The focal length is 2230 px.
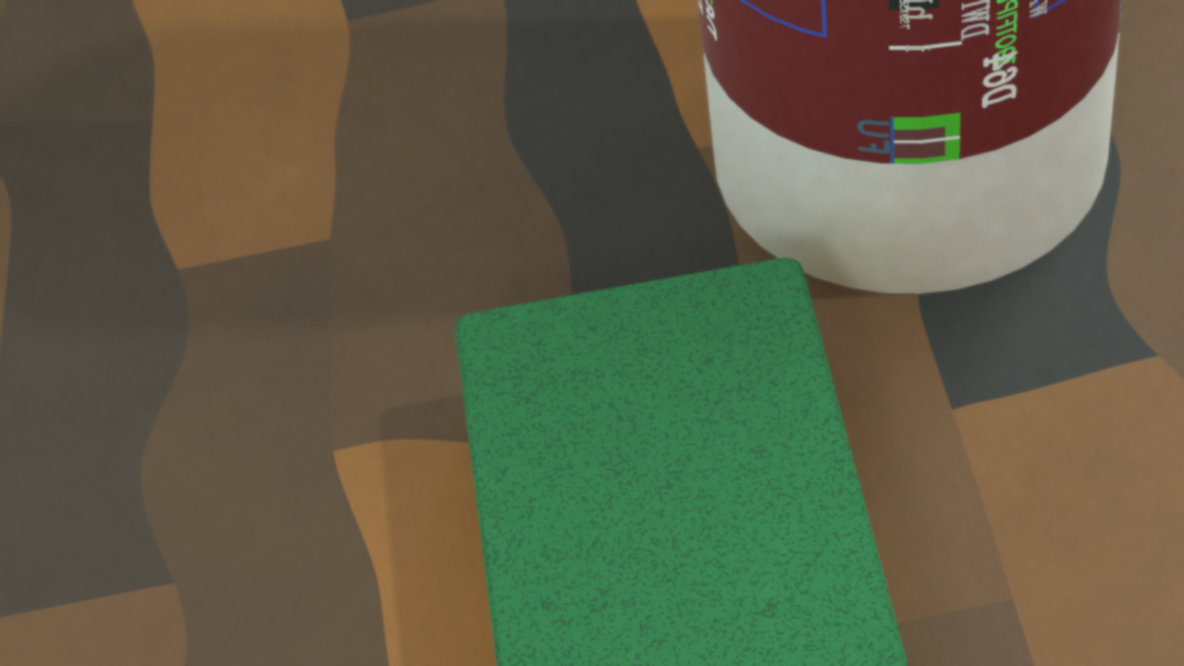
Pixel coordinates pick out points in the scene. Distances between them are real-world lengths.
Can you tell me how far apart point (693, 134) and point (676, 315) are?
0.278 ft

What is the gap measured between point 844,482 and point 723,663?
4.4cm

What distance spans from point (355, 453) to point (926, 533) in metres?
0.119

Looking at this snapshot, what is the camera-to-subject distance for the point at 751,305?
44.1 cm

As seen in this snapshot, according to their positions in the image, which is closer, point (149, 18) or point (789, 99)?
point (789, 99)

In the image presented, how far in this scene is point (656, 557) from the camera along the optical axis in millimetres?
405

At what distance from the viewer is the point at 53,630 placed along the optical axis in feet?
1.465

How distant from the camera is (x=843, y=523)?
405 mm

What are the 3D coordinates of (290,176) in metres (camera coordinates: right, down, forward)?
(-0.070, -0.037, 0.521)

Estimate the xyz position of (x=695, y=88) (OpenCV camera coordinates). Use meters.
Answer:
(0.024, -0.057, 0.524)

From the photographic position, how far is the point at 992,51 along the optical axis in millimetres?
425

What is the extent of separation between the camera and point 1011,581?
42.8 centimetres

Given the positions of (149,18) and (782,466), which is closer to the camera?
(782,466)

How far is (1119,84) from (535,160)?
13.5 centimetres

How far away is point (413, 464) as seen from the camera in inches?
18.21

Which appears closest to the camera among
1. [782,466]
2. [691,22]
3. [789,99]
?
[782,466]

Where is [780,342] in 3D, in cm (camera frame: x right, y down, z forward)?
(3.7, 0.2, 43.4)

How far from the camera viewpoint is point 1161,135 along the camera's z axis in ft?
1.633

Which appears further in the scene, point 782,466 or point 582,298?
point 582,298

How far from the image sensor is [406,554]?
0.448 m

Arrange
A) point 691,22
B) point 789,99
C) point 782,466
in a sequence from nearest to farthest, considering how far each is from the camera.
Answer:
point 782,466, point 789,99, point 691,22

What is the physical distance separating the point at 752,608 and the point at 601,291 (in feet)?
0.266

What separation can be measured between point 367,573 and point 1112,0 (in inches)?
7.36
